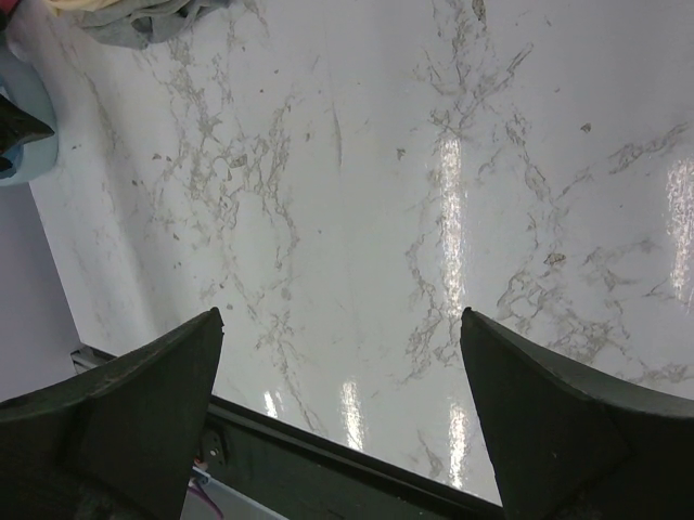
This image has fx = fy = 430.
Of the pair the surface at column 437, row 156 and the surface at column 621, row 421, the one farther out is the surface at column 437, row 156.
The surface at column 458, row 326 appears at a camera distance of 13.0 inches.
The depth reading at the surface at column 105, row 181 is 21.1 inches.
